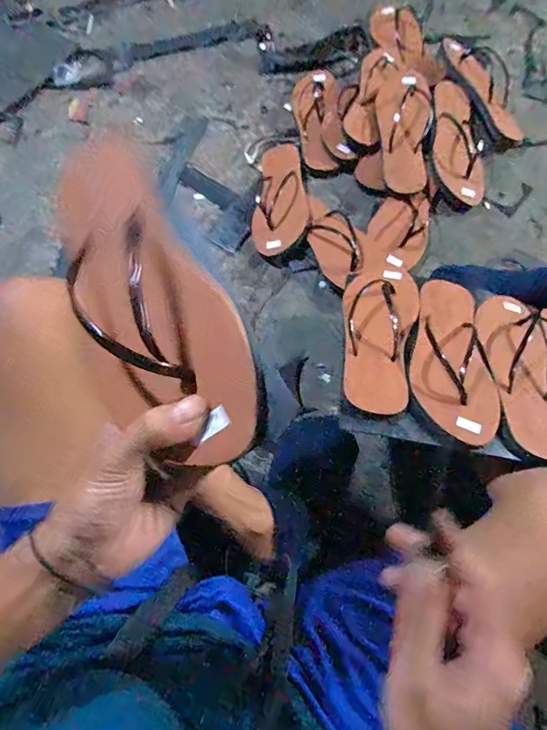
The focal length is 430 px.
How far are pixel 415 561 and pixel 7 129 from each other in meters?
1.06

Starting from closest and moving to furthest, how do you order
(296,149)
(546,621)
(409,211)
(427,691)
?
(427,691)
(546,621)
(409,211)
(296,149)

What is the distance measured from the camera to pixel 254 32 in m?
0.91

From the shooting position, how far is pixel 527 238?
0.74 m

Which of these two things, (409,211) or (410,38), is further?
(410,38)

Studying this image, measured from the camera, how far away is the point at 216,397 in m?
0.23

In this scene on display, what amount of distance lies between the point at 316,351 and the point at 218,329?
0.43m

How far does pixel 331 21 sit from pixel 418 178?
446 millimetres

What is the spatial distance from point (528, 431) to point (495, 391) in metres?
0.06

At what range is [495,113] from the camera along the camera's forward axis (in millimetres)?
797

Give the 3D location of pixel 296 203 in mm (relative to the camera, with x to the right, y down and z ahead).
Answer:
(40, -276, 734)

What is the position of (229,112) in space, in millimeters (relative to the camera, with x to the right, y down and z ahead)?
(-90, -513, 874)

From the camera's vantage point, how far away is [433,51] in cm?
86.1

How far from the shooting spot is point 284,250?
723 millimetres

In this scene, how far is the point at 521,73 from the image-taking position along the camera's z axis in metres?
0.87

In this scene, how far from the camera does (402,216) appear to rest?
742 millimetres

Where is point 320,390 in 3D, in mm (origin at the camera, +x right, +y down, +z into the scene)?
(69, 38, 638)

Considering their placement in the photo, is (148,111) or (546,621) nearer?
(546,621)

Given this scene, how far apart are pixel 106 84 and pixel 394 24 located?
23.67 inches

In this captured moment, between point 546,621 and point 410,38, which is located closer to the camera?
point 546,621

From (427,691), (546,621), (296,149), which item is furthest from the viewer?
(296,149)

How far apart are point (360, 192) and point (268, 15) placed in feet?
1.58

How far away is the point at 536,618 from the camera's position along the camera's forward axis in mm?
407
